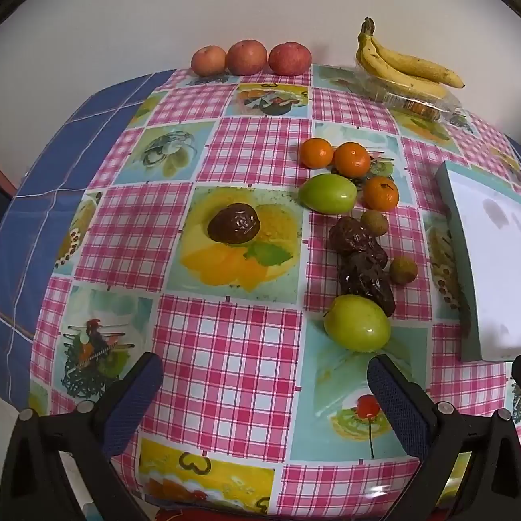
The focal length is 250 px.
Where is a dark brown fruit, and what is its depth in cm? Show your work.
Location: (235, 225)
Edges: (224, 208), (241, 243)
Size in the image = √((241 - 224)² + (243 - 208)²) = 39 px
Actual size ≈ 3.2 cm
Distance = focal length × actual size / size in the image = 250 × 3.2 / 39 = 20.5 cm
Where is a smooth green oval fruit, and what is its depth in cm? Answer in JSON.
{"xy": [331, 194], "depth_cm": 19.4}
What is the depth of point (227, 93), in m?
0.299
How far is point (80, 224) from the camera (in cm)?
23.6
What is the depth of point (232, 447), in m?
0.155
